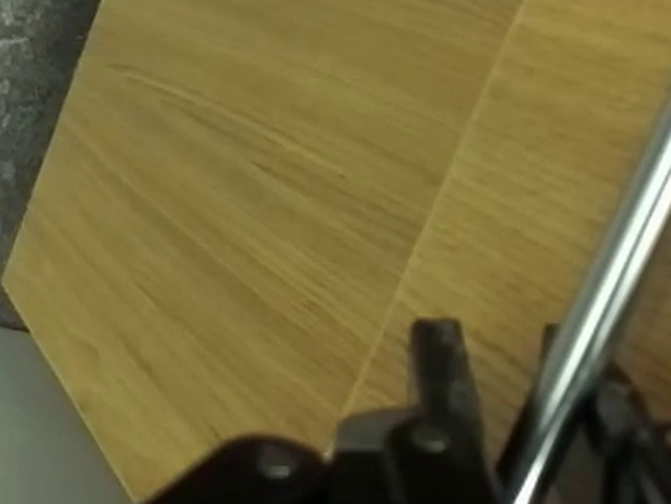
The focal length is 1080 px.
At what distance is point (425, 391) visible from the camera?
0.144 metres

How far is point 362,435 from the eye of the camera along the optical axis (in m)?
0.140

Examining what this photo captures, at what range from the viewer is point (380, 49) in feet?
1.493

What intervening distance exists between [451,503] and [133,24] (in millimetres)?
614

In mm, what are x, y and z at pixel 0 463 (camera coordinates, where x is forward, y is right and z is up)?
(650, -204, -129)

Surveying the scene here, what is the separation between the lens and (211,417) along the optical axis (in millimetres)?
492

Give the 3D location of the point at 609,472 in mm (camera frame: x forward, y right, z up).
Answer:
(140, 35, -28)

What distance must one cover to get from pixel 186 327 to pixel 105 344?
91 millimetres

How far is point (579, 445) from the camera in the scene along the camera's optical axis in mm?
153

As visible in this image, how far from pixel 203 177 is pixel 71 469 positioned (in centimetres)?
23.6

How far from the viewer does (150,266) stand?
577 millimetres

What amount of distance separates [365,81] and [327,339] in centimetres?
11.1

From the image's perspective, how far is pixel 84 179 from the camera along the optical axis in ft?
2.255

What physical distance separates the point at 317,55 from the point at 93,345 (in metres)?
0.226

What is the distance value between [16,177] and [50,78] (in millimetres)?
85

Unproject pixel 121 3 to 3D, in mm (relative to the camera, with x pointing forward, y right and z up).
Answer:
(710, -142, 165)

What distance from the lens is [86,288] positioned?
643mm

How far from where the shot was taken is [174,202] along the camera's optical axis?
57.7 centimetres
